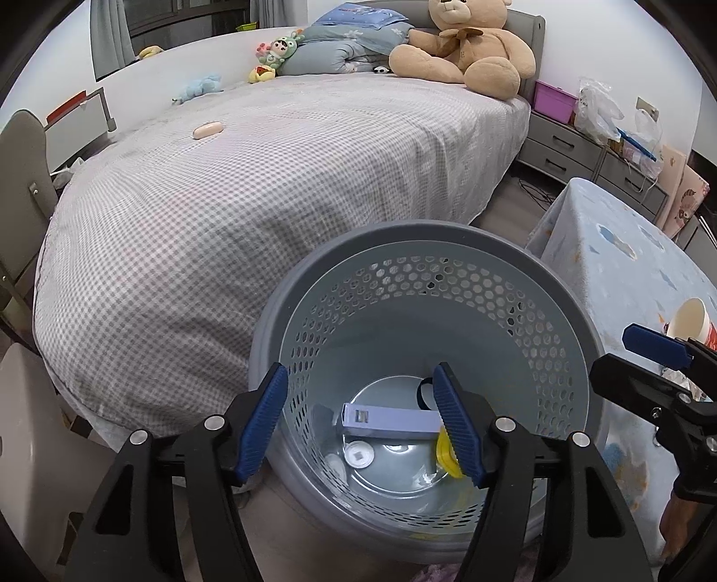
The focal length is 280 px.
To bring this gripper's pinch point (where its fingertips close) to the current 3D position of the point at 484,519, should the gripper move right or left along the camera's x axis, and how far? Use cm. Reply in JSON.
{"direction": "right", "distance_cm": 2.8}

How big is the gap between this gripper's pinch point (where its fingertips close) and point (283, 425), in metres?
0.05

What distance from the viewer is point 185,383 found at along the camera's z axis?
19.4cm

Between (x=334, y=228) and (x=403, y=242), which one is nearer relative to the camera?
(x=403, y=242)

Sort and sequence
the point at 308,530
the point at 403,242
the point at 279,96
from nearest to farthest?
the point at 403,242 → the point at 308,530 → the point at 279,96

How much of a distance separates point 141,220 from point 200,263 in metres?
0.08

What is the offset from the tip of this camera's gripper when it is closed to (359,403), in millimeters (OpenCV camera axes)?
(0, 110, 262)

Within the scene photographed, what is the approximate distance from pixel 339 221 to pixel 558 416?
28.0 centimetres

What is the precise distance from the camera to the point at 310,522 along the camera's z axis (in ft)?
1.42

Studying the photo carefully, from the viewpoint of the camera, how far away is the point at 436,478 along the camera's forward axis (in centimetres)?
31.5

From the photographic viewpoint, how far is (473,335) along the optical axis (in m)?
0.31

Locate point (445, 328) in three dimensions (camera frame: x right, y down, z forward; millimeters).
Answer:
(103, 28, 322)

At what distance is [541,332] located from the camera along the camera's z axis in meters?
0.22

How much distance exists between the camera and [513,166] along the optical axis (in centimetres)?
134.2

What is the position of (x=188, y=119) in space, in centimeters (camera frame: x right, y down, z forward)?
(-42.6, -46.3, 46.8)

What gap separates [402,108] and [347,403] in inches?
18.84

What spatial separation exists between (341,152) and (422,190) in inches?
6.88

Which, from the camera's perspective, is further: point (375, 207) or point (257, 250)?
point (375, 207)

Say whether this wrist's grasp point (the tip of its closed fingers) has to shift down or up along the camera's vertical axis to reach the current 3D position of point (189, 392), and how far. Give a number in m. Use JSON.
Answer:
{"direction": "down", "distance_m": 0.041}

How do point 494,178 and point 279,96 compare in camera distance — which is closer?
point 279,96

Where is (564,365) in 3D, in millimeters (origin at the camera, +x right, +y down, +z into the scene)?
(180, 52, 190)

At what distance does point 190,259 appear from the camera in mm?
175

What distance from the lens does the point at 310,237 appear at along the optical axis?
25.6 centimetres

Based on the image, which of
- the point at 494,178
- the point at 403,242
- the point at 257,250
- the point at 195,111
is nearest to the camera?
the point at 257,250

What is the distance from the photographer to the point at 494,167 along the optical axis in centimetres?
74.9

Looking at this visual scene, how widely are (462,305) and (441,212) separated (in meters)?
0.29

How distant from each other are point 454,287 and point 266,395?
24.0 centimetres
